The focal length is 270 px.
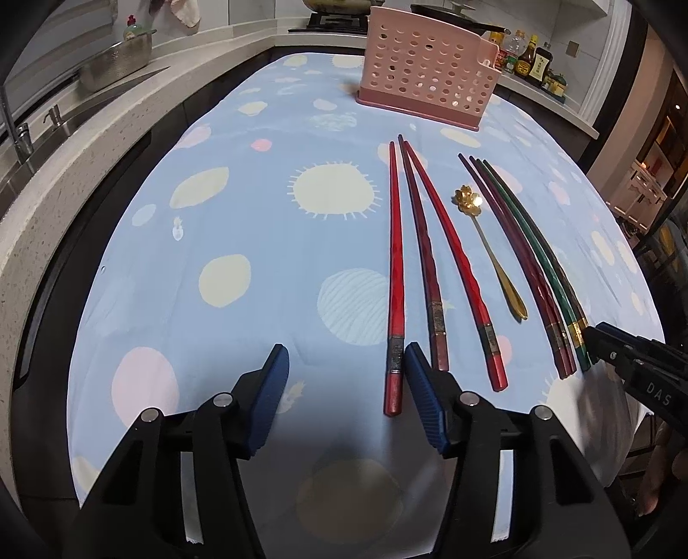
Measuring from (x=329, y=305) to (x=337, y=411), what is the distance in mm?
54

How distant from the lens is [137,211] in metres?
0.162

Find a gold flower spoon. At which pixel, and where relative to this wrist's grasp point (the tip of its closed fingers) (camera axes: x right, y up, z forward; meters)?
(495,258), offset (0.110, 0.050, 0.039)

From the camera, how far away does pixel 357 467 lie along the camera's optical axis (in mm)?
95

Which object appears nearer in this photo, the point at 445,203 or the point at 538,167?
the point at 445,203

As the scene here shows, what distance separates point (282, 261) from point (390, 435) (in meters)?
0.109

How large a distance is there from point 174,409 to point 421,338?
0.432 feet

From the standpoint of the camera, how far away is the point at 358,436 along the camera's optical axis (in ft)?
0.339

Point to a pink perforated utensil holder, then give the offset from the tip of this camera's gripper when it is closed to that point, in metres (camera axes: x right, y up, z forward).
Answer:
(430,78), offset (0.109, 0.289, 0.120)

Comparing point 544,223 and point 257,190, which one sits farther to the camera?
point 544,223

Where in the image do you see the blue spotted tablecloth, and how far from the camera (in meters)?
[241,215], 0.165 meters

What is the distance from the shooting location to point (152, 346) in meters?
0.112

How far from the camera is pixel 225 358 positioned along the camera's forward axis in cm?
11.6

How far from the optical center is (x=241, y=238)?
0.155m

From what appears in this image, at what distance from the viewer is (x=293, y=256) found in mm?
152

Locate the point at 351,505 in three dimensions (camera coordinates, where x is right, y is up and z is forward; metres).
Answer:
(0.003, -0.099, 0.085)

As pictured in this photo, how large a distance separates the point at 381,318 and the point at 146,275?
0.481 feet

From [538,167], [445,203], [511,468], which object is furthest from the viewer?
[538,167]

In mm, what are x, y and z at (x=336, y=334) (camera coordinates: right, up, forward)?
(-4, -28, 129)

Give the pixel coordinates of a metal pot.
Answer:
(116,60)

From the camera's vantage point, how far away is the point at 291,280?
5.64 inches
